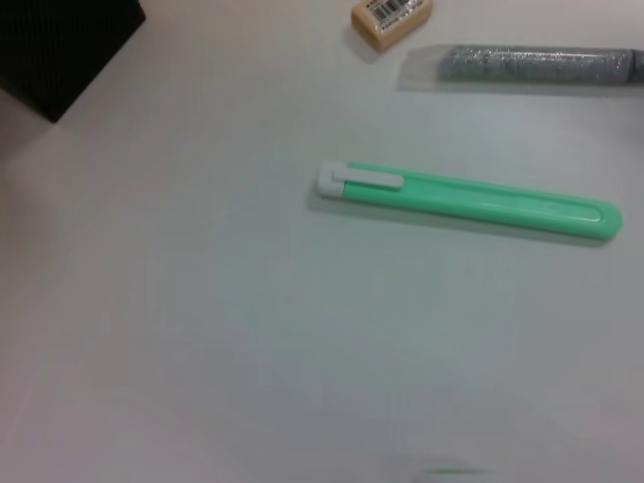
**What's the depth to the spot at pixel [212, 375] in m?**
0.251 m

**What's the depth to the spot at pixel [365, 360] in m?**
0.249 m

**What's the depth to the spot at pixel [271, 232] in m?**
0.267 m

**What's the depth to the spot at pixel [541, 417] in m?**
0.239 m

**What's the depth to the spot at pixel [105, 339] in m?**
0.258 m

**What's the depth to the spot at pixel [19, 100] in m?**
0.283 m

